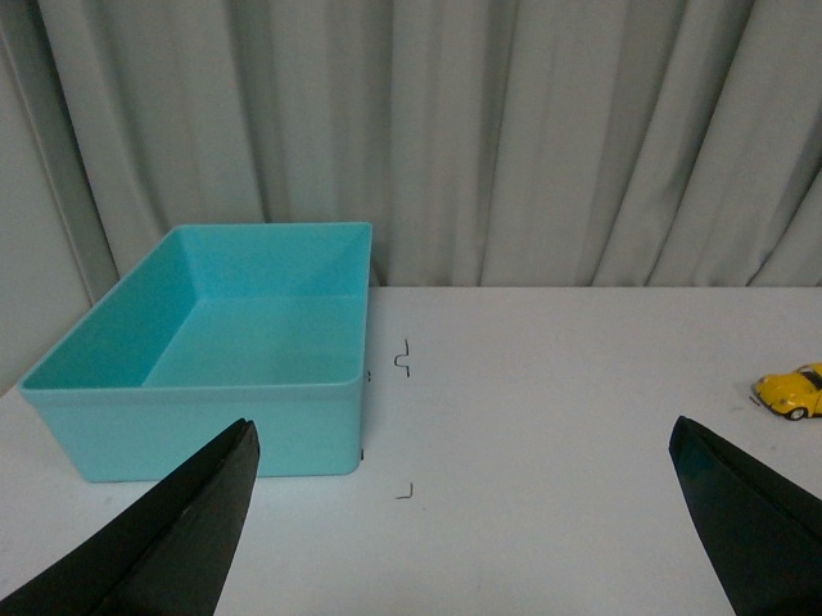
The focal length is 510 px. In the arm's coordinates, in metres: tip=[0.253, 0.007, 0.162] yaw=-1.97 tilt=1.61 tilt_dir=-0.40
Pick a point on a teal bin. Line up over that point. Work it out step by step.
Teal bin: at (194, 430)
Spot straight below the gripper: below the picture
Gap right in the picture ≈ -0.165 m
Gap up in the picture ≈ 0.219 m
Picture right, in the arm's axes = (cos(yaw), sin(yaw)) = (cos(-1.97), sin(-1.97)) = (-0.389, -0.921)
Picture up, in the arm's axes = (-sin(yaw), cos(yaw)) = (0.921, -0.389)
Move = gap right · picture right + gap up · picture up = -0.165 · (-0.389, -0.921) + 0.219 · (0.921, -0.389) = (0.266, 0.067) m
Target = tip + move = (0.253, 0.007) + (0.266, 0.067) = (0.519, 0.074) m
Distance to move = √(0.266² + 0.067²) = 0.274 m
Lined up before the move (within 0.02 m)? 0.274 ≥ 0.02, so no
